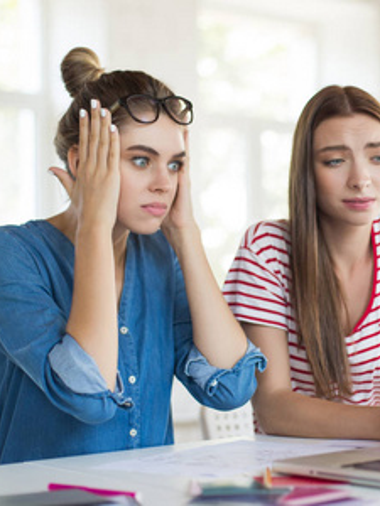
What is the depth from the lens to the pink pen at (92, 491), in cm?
105.5
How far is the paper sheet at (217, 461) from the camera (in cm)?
131.1
